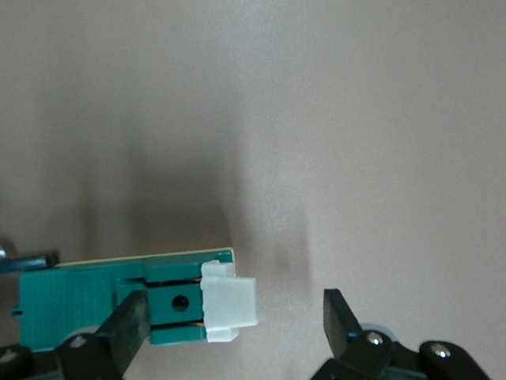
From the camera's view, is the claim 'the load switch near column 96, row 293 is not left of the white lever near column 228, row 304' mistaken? yes
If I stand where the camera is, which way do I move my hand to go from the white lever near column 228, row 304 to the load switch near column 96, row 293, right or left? left
